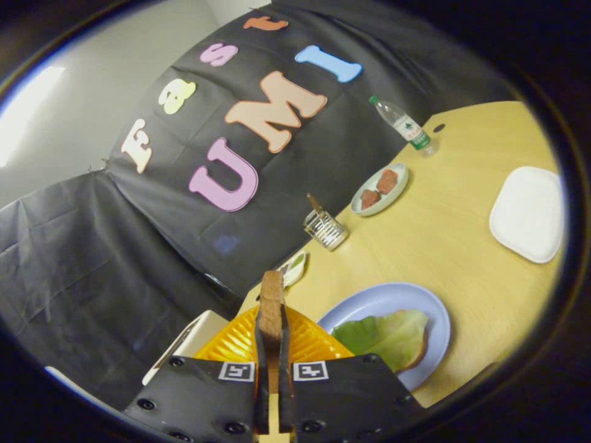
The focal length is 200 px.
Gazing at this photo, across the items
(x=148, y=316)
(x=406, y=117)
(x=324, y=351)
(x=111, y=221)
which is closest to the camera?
(x=324, y=351)

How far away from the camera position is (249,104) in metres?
0.717

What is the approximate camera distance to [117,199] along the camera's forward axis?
2.734 feet

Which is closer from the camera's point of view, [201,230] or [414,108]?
[414,108]

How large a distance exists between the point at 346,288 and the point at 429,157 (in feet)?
1.525

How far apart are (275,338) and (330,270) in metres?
0.387

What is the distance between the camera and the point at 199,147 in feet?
2.619

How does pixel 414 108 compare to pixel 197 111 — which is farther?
pixel 197 111

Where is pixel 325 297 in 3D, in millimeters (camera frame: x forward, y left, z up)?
(382, -65, -176)

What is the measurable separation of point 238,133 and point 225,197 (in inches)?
13.34

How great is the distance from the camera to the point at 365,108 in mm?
677

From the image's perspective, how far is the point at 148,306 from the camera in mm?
604

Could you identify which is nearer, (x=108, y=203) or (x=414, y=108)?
(x=414, y=108)

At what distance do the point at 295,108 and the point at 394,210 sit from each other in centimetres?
61.3

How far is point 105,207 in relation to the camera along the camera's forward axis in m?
0.739

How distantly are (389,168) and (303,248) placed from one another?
0.460 meters

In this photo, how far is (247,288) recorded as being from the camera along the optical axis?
973 millimetres

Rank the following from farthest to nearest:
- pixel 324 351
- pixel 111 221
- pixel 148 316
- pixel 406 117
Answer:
pixel 111 221 > pixel 148 316 > pixel 406 117 > pixel 324 351

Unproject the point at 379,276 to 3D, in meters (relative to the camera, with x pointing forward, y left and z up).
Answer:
(0.308, -0.143, -0.104)

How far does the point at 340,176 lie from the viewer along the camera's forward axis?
785 mm

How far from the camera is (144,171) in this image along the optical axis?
2.797ft

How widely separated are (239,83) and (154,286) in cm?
112.7

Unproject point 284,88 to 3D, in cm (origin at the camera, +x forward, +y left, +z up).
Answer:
(68.2, 3.0, 65.1)
